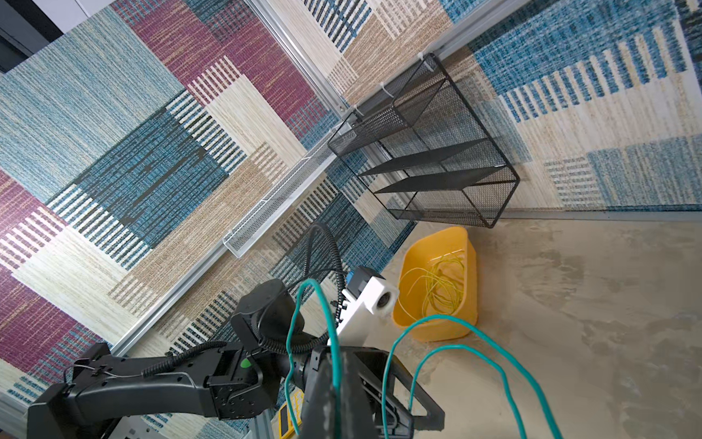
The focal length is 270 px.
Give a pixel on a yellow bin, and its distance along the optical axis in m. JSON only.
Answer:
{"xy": [437, 241], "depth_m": 0.679}

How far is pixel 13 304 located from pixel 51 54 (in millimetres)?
514

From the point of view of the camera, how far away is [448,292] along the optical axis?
60.2 cm

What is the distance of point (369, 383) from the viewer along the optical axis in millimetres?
236

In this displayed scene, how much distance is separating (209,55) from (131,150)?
0.30 meters

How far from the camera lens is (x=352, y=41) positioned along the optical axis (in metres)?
0.63

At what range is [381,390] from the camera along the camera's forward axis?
0.762ft

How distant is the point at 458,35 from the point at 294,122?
50.0 cm

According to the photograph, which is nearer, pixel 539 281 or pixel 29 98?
pixel 539 281

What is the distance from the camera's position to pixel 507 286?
523 millimetres

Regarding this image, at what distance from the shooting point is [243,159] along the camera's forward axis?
74.5cm

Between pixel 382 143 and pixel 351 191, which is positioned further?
pixel 351 191

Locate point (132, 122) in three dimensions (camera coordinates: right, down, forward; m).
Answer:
(-0.528, -0.220, 0.632)

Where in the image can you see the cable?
(448, 318)

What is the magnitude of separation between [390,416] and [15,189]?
0.84 meters

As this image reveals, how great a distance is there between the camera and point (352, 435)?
0.207ft

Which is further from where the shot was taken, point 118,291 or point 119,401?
point 118,291

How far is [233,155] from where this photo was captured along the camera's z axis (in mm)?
733

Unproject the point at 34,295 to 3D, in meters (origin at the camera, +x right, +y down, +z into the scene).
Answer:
(-0.699, 0.156, 0.563)
